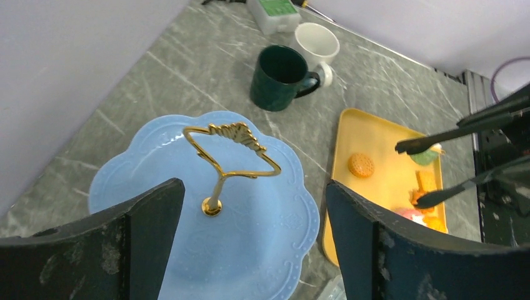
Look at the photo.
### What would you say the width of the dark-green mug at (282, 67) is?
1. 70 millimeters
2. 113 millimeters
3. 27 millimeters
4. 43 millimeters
2.

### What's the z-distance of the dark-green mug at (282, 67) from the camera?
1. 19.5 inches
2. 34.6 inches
1.

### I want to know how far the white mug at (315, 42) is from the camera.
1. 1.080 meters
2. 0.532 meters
2.

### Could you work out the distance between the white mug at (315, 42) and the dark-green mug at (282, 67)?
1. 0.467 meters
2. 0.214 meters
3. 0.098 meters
3.

